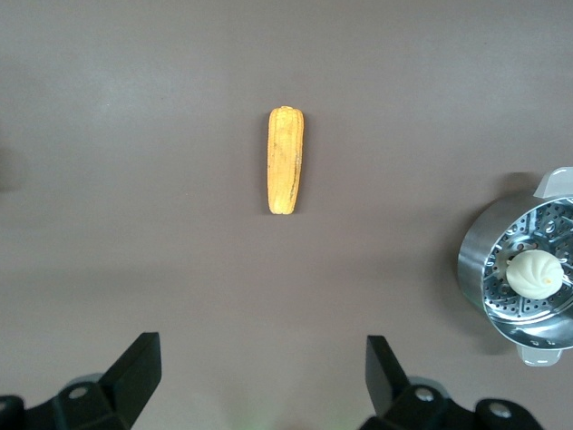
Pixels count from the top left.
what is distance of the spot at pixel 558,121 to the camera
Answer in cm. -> 53.2 cm
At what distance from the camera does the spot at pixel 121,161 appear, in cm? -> 54.2 cm
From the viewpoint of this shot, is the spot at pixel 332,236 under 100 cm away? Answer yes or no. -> yes
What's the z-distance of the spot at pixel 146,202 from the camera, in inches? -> 21.9 in
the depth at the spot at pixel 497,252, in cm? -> 57.8 cm
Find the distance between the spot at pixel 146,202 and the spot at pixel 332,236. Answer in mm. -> 302 mm
